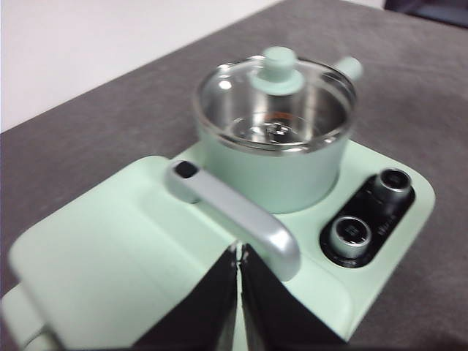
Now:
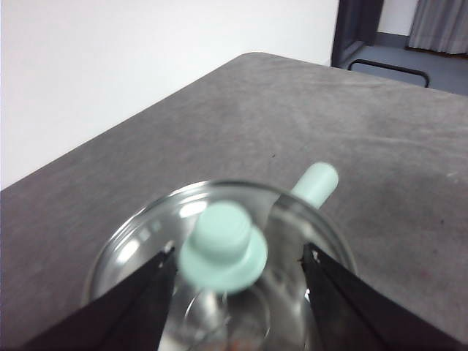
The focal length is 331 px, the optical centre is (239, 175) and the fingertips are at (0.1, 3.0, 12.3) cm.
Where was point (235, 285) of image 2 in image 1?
[280, 93]
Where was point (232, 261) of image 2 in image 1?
[281, 78]
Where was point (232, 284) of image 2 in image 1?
[279, 92]
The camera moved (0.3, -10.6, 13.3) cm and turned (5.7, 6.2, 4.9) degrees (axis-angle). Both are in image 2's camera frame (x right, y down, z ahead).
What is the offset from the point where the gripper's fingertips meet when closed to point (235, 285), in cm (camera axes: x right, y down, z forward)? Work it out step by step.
In image 1: (280, 93)
Lens distortion: small
With the camera's turn undone = (280, 93) rotated by (-5.7, -6.2, -4.9) degrees = (238, 126)
Parallax in y = 126 - 285 = -159 px
Pixels from centre = 126 - 175 = -49 px
Depth = (focal length × move down - pixels from centre × move ahead) / parallax = (331 × (-10.6) - (-49) × 13.3) / (-159) = (-3508.6 - (-651.7)) / (-159) = -2856.9 / (-159) = 18.0 cm
Right of the camera = (x - centre x) × depth / focal length = (235 - 239) × 18.0 / 331 = -0.2 cm
Down from the camera = (y - centre y) × depth / focal length = (285 - 175) × 18.0 / 331 = 6.0 cm
From the fingertips = (right, down, depth) - fingertips = (-0.2, 6.0, 18.0) - (0.1, 3.0, 12.3) = (-0.3, 3.0, 5.7) cm
Between the fingers? no
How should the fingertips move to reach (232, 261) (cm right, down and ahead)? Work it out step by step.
In image 1: (281, 78)
Lens distortion: small
With the camera's turn undone = (281, 78) rotated by (-5.7, -6.2, -4.9) degrees = (238, 112)
Parallax in y = 112 - 261 = -149 px
Pixels from centre = 112 - 175 = -63 px
Depth = (focal length × move down - pixels from centre × move ahead) / parallax = (331 × (-10.6) - (-63) × 13.3) / (-149) = (-3508.6 - (-837.9)) / (-149) = -2670.7 / (-149) = 17.9 cm
Right of the camera = (x - centre x) × depth / focal length = (232 - 239) × 17.9 / 331 = -0.4 cm
Down from the camera = (y - centre y) × depth / focal length = (261 - 175) × 17.9 / 331 = 4.7 cm
From the fingertips = (right, down, depth) - fingertips = (-0.4, 4.7, 17.9) - (0.1, 3.0, 12.3) = (-0.5, 1.7, 5.6) cm
Between the fingers? no
